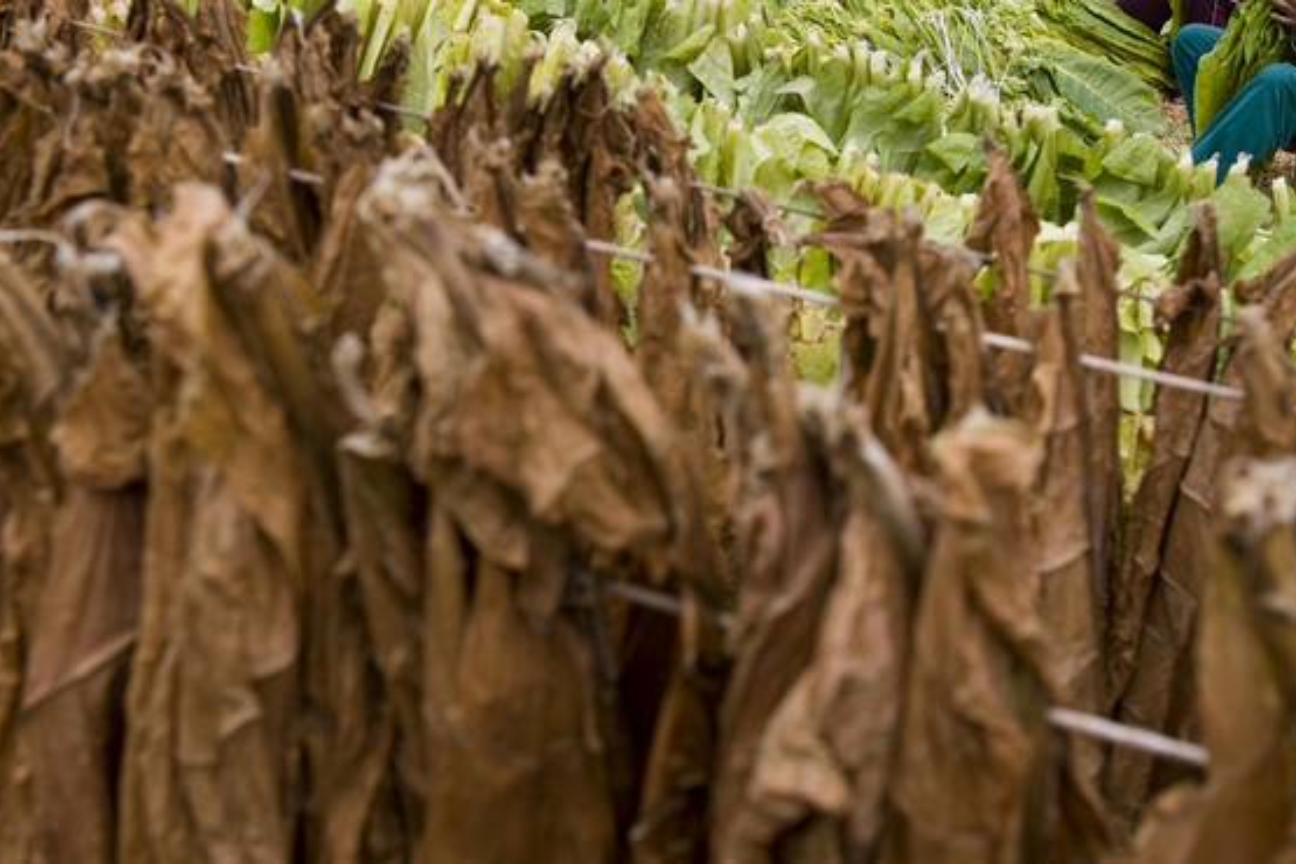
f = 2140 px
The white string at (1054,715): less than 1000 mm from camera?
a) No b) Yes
a
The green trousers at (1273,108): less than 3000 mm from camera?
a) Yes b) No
b
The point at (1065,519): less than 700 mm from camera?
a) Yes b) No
b
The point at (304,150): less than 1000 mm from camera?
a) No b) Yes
a
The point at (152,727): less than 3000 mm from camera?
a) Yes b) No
a
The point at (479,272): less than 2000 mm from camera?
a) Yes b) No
a
